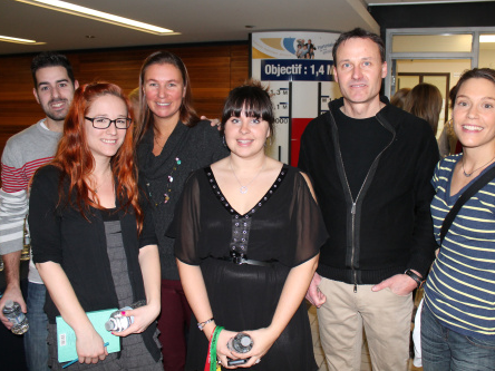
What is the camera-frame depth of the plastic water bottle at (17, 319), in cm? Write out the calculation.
Edges: (7, 300), (23, 334)
True size across the view ~ 17.8 cm
Apparent size = sqrt((23 - 7)**2 + (334 - 300)**2) = 38 px
Focal length ~ 400 px
Depth = focal length * true size / apparent size = 400 * 17.8 / 38 = 187.4 cm
